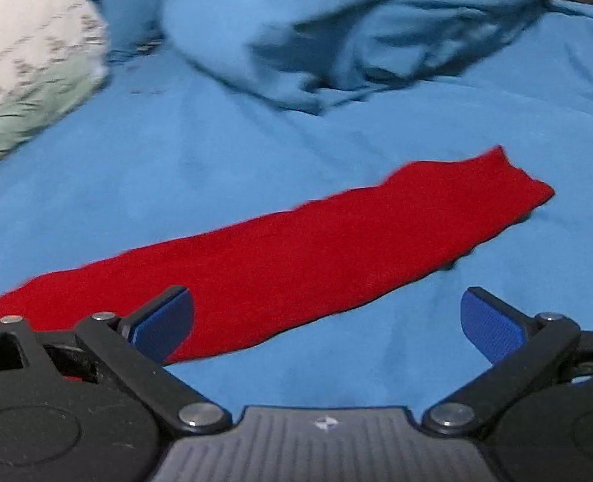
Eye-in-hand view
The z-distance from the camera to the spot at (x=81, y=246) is 48.3 centimeters.
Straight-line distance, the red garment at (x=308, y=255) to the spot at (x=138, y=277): 16.6 centimeters.
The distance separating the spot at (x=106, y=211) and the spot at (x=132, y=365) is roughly 50.2 centimeters.
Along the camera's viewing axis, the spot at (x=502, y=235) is 25.5 centimeters out.
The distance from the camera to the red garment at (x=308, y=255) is 31.0 centimeters.
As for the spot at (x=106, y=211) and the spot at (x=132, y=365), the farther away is the spot at (x=106, y=211).
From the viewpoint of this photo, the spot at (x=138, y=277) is 37.0 centimeters away.
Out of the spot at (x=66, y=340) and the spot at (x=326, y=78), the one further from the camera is the spot at (x=326, y=78).
